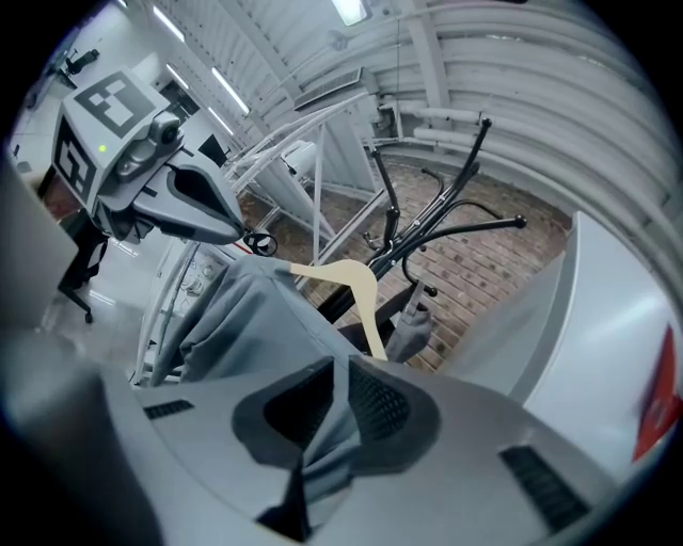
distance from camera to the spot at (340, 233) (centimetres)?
It's roughly 96.5cm from the lens.
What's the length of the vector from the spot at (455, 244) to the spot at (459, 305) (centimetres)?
My estimate is 33.1cm.
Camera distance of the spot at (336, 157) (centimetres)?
95.3cm from the camera.
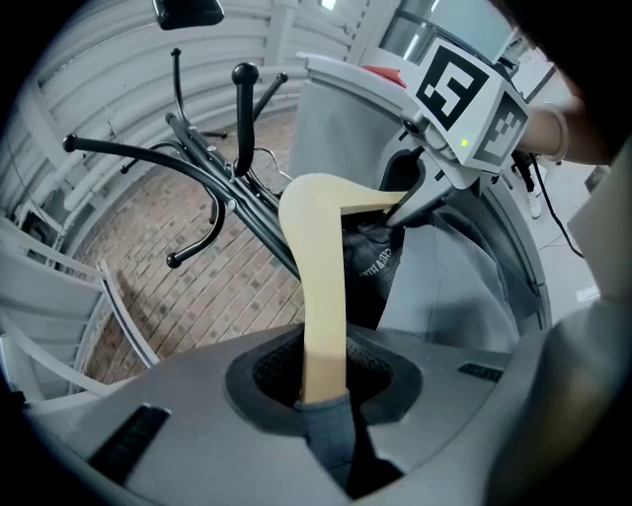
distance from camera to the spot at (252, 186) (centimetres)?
It's roughly 15.6cm from the lens.
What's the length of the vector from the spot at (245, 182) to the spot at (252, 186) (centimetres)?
My estimate is 0.9cm.
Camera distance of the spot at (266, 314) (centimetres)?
54.1cm from the camera.
